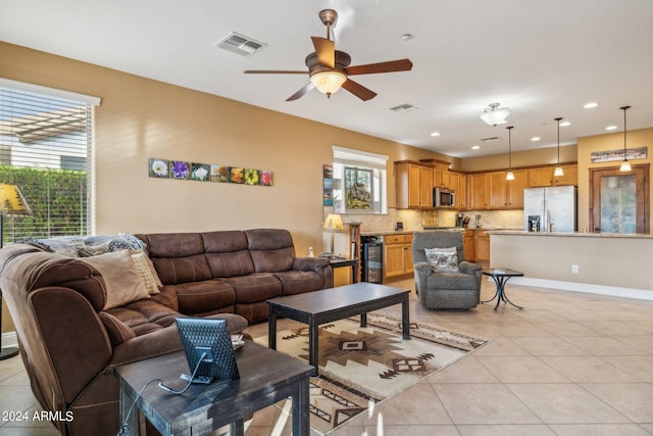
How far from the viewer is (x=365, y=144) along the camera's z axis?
689cm

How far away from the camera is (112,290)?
2781 millimetres

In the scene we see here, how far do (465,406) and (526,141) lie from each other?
23.0 feet

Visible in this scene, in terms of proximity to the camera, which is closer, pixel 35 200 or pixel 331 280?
pixel 35 200

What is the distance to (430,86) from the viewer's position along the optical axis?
4.36 metres

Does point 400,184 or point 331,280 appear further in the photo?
point 400,184

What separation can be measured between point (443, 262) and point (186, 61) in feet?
13.1

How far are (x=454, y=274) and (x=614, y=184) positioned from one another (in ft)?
15.3

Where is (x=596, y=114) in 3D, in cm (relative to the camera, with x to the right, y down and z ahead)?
(428, -163, 558)

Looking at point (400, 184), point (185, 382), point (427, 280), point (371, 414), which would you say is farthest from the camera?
point (400, 184)

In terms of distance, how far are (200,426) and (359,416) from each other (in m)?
1.28

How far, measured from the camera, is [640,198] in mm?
6520

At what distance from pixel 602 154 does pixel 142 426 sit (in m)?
8.46

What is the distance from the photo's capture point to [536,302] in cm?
496

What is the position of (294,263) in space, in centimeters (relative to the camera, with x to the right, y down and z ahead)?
(-44, 62, 478)

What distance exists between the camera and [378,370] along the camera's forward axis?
2773mm

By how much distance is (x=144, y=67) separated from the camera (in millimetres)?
3816

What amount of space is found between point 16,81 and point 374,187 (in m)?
5.60

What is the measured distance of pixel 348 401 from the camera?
2.30 meters

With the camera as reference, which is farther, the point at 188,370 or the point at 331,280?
the point at 331,280

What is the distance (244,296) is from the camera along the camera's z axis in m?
3.79

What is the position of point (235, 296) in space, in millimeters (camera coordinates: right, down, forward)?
(-968, 833, 3732)

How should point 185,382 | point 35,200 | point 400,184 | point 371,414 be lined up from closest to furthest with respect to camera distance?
point 185,382
point 371,414
point 35,200
point 400,184
